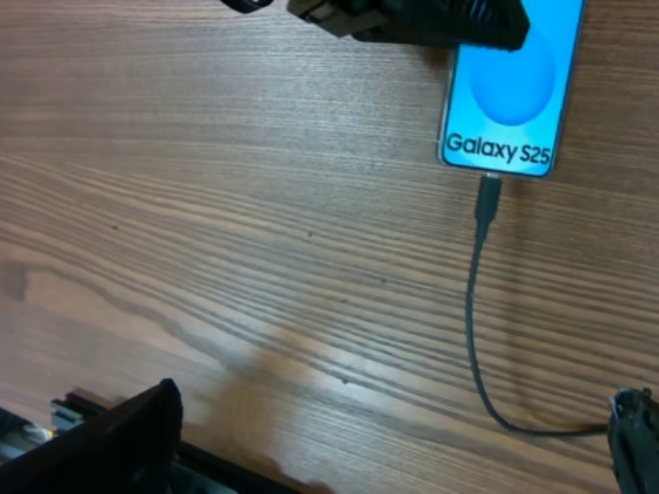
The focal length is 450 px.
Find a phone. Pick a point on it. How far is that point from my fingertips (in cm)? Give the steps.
Where the fingertips would meet: at (395, 409), depth ≈ 9.5 cm
Phone: at (508, 84), depth ≈ 23.1 cm
Forward = object depth - fingertip depth = 23.1 - 9.5 = 13.6 cm
Right of the fingertips ≈ 5.8 cm
Down from the fingertips ≈ -11.9 cm
Distance = sqrt(forward^2 + right^2 + down^2) = sqrt(13.6^2 + 5.8^2 + (-11.9)^2) = 19.0 cm
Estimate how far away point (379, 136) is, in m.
0.290
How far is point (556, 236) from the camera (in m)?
0.258
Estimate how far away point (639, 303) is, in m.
0.247
